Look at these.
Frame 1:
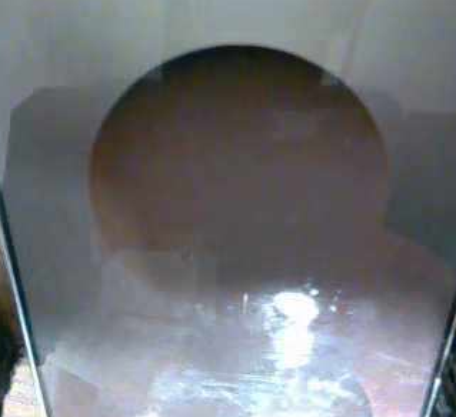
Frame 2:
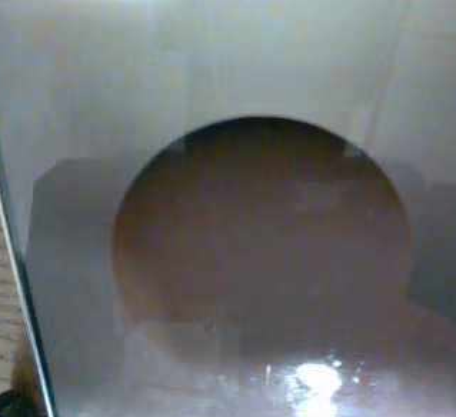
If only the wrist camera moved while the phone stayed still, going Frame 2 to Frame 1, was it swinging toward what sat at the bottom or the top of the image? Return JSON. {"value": "the bottom"}
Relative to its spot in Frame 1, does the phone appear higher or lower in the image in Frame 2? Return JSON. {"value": "lower"}
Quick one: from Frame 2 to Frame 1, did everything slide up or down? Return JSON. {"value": "up"}
